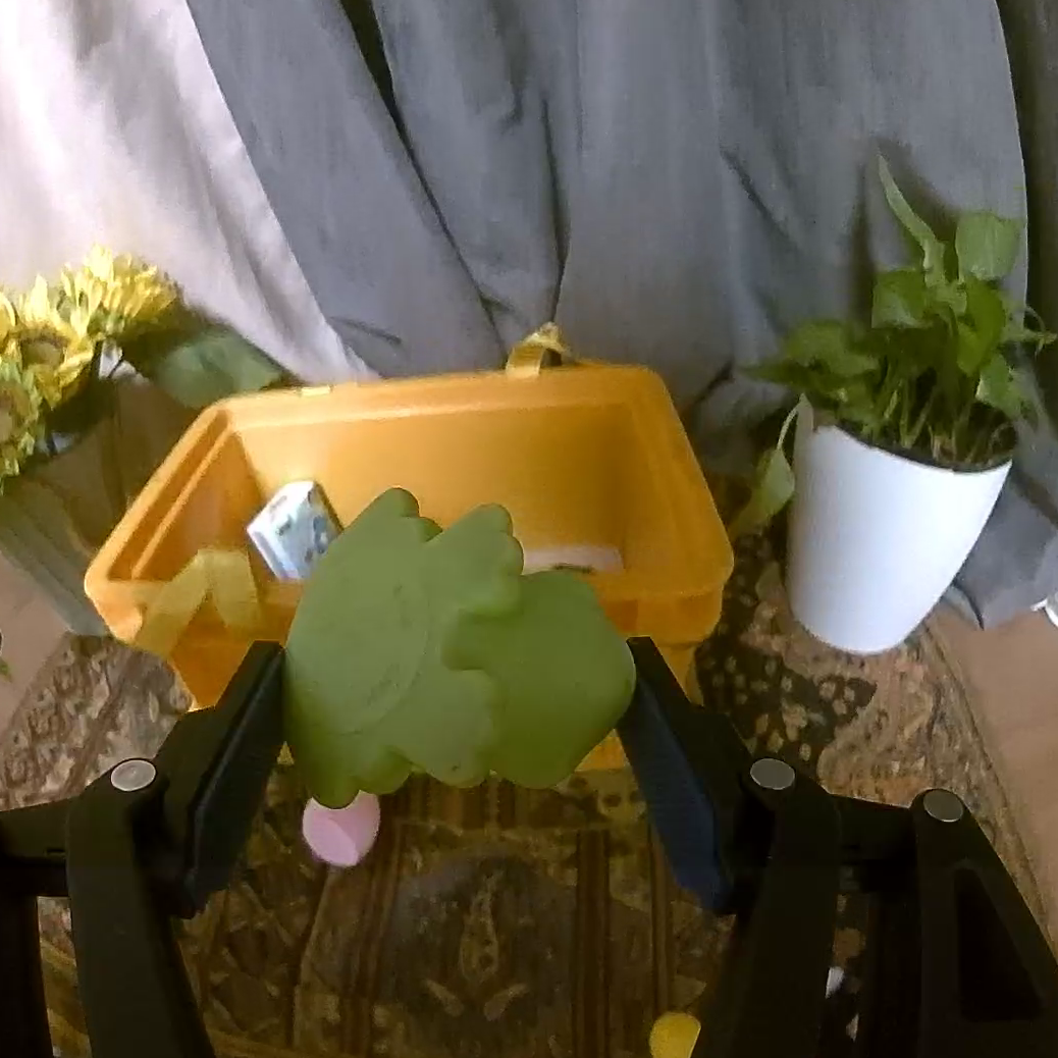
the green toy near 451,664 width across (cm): 5.7
